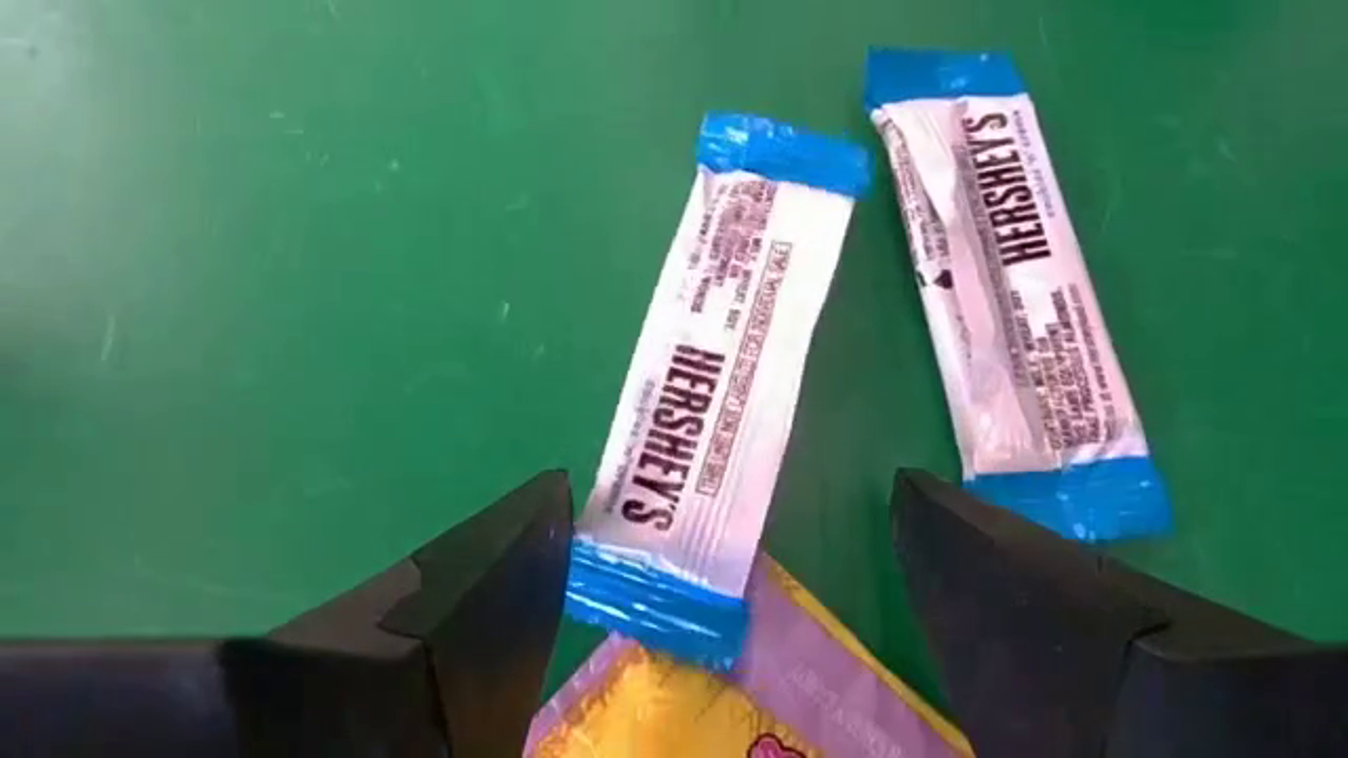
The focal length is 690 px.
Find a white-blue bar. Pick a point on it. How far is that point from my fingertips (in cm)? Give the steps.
Where the fingertips would meet: pixel (741, 503), depth ≈ 11.0 cm
White-blue bar: pixel (706, 411), depth ≈ 11.2 cm
Forward = object depth - fingertip depth = 11.2 - 11.0 = 0.2 cm
Right of the fingertips ≈ -0.5 cm
Down from the fingertips ≈ -1.5 cm
Straight-line distance = sqrt(forward^2 + right^2 + down^2) = sqrt(0.2^2 + (-0.5)^2 + (-1.5)^2) = 1.6 cm
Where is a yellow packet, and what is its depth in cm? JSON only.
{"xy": [717, 706], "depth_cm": 10.2}
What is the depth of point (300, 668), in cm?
4.1
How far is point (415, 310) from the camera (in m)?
0.129
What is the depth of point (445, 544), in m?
0.077
